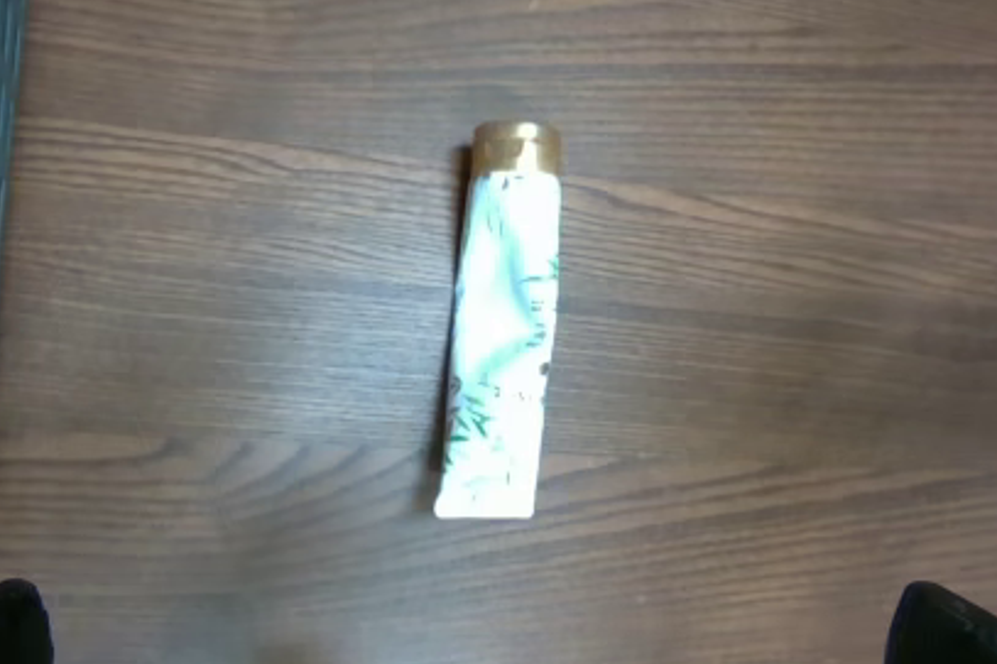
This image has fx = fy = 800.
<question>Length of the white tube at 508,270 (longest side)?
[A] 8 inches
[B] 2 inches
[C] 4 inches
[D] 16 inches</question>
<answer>A</answer>
